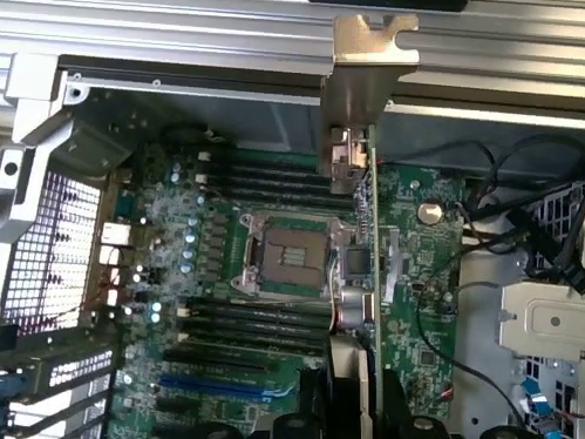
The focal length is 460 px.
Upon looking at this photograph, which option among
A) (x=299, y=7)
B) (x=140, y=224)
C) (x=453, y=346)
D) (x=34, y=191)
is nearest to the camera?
(x=34, y=191)

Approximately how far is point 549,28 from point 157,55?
0.386 m

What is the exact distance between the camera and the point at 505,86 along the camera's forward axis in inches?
16.76

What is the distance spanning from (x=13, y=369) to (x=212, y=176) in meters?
0.206

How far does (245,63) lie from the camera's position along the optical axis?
455 millimetres

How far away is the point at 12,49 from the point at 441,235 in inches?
18.47

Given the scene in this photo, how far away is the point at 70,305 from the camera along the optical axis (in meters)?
0.365

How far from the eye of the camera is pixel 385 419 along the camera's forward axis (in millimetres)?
104

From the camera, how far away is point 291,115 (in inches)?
12.28

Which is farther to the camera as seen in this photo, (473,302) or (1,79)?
(1,79)

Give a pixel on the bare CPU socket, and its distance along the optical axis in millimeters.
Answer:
(286,254), 404 millimeters

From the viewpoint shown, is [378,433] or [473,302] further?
[473,302]

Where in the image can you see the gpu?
(364, 216)

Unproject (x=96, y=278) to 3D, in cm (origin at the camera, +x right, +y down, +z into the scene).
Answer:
(-16.5, 5.0, 39.6)

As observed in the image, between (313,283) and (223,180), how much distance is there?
12.2cm

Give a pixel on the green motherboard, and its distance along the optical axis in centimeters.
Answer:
(206, 264), 40.8 centimeters

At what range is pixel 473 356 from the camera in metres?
0.389

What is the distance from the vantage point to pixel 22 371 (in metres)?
0.299

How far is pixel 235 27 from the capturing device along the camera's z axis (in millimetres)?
462

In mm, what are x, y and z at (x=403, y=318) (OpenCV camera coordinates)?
(95, 84, 390)
